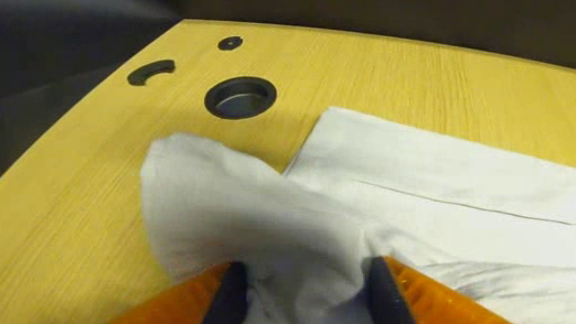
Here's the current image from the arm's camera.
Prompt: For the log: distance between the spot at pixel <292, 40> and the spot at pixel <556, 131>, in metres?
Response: 0.249

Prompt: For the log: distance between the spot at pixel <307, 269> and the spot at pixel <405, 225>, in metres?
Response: 0.054

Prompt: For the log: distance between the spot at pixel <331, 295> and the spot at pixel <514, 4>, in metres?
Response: 0.279

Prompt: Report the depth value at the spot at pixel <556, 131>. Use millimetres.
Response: 202

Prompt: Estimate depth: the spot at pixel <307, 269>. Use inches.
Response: 5.5

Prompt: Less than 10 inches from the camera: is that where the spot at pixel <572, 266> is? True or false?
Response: True.

